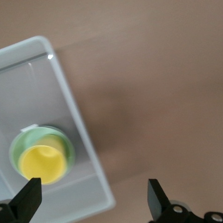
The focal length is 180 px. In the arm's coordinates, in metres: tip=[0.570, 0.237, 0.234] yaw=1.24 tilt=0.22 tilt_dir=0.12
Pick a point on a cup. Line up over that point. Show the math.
Cup: at (42, 163)
Where the gripper would land: (91, 111)
Offset right in the picture ≈ -0.098 m
Offset up in the picture ≈ -0.082 m
Picture right, in the arm's axes = (cos(yaw), sin(yaw)) = (cos(1.24), sin(1.24)) = (0.325, 0.946)
Picture up, in the arm's axes = (-sin(yaw), cos(yaw)) = (-0.946, 0.325)
Move = offset right · picture right + offset up · picture up = -0.098 · (0.325, 0.946) + (-0.082) · (-0.946, 0.325) = (0.046, -0.119) m
Goal = tip + move = (0.570, 0.237) + (0.046, -0.119) = (0.616, 0.118) m
Distance to move = √(0.046² + (-0.119)²) = 0.128 m
Lined up before moving (within 0.02 m)? 0.128 ≥ 0.02, so no
